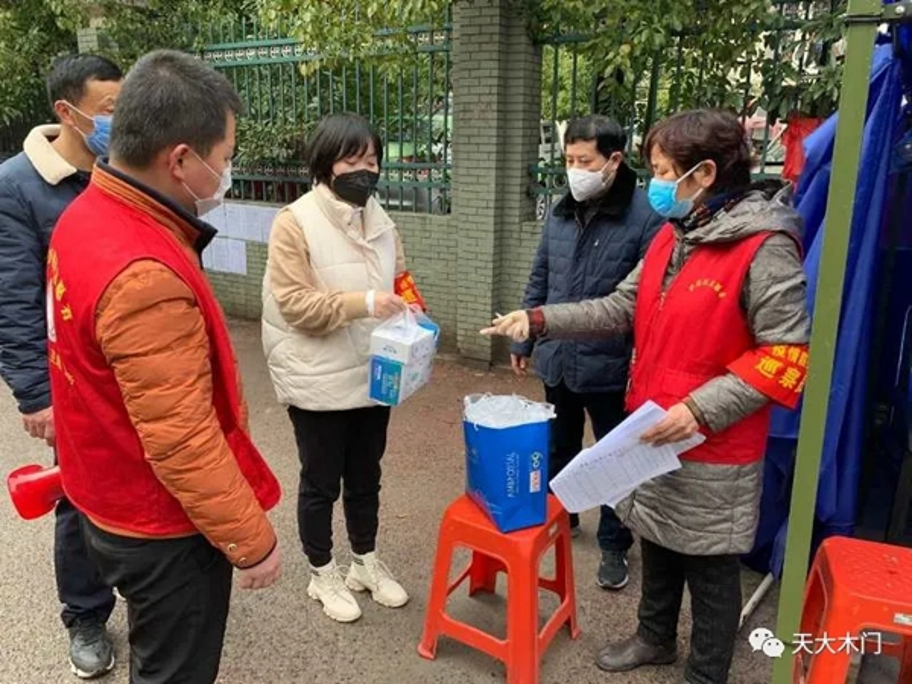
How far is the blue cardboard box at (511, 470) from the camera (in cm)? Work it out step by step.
Endpoints: (506, 427), (506, 533)
Physical size ≈ 33.1 cm
Size in pixels = 533 - 427 = 106 px
Focal length ≈ 750 px
Distance = focal length × physical size / size in pixels = 750 × 33.1 / 106 = 234.2 cm
